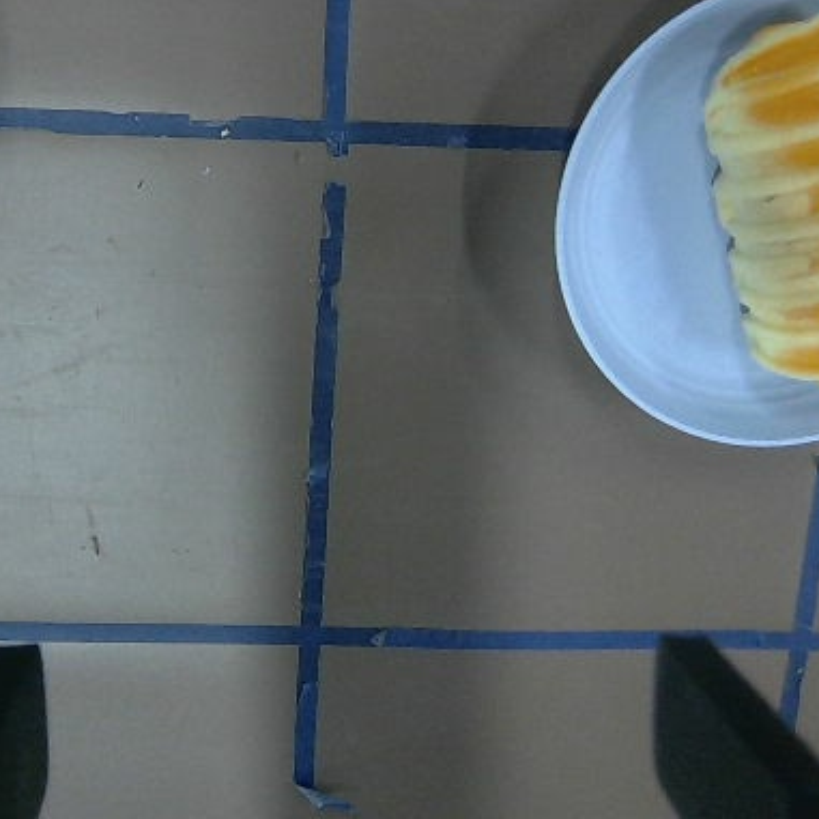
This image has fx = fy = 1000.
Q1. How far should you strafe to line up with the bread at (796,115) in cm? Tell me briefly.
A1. Should be 19.5cm right.

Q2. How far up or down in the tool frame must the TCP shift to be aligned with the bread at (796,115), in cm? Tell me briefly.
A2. Go 10.6cm up.

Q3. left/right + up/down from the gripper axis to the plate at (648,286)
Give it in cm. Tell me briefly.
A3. It's 15.7cm right and 3.4cm up in the gripper's frame.

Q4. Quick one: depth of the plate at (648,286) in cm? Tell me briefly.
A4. Estimated at 44.5cm.

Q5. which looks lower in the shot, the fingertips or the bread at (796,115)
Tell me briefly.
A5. The fingertips are lower in the shot.

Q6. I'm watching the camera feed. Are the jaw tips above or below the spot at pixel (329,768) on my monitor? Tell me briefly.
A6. The jaw tips appear above the spot at pixel (329,768) in the picture.

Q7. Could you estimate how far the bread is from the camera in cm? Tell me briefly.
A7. I'd say 39.1cm.

